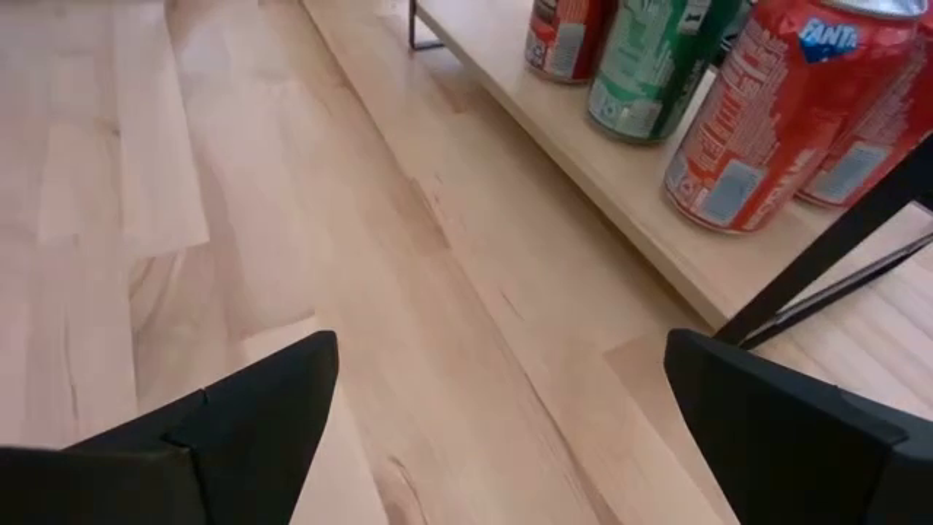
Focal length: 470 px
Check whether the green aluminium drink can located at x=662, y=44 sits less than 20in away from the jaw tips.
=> yes
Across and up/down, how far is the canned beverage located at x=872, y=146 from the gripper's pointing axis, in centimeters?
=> 21.5cm to the right, 2.7cm up
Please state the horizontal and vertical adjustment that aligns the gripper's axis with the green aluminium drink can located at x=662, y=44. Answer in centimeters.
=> 10.1cm to the right, 8.0cm up
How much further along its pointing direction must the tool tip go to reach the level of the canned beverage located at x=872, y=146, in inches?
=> about 6.7in
